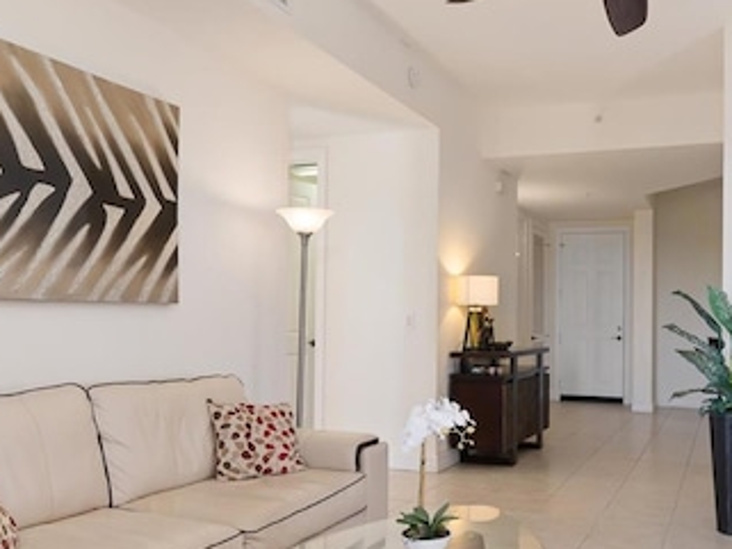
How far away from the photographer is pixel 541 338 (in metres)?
9.30

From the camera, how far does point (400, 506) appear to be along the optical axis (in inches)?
165

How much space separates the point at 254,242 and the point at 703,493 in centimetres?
322

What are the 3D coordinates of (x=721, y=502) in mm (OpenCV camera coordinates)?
(1849, 1187, 3405)

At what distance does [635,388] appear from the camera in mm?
8364

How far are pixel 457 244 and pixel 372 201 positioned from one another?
0.74 m

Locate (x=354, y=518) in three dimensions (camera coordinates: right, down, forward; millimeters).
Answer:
(-39, 1083, 3134)

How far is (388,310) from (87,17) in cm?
294

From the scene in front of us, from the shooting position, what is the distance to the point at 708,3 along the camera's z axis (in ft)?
12.2

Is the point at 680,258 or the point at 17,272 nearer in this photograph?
the point at 17,272

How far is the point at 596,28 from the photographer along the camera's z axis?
4.18 meters

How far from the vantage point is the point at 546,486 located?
15.2ft

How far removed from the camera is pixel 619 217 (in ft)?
30.0

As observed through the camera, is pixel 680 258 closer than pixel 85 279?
No

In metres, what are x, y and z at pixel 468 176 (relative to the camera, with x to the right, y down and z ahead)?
(0.88, -0.81, 5.92)

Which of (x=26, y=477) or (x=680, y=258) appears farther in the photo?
(x=680, y=258)

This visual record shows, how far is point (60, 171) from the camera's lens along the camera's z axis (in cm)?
309

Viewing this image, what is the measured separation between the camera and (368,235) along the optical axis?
5.61 m

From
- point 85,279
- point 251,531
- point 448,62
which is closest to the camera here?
point 251,531

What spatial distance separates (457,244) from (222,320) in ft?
7.51

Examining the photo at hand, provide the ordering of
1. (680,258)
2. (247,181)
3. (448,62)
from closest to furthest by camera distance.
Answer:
(247,181)
(448,62)
(680,258)

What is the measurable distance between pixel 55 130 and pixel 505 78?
326 centimetres

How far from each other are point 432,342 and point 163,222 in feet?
7.64
